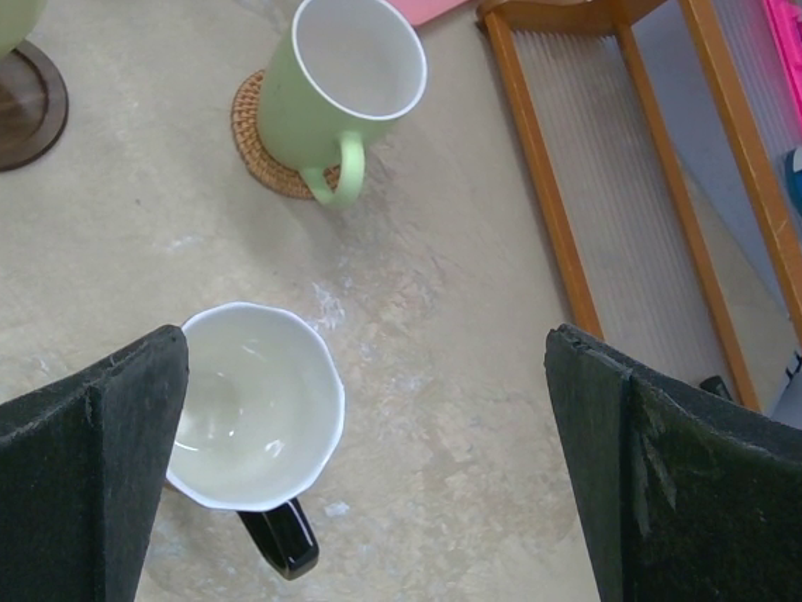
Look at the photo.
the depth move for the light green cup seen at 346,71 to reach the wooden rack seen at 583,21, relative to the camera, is farther
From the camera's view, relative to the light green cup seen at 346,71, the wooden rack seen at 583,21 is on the right.
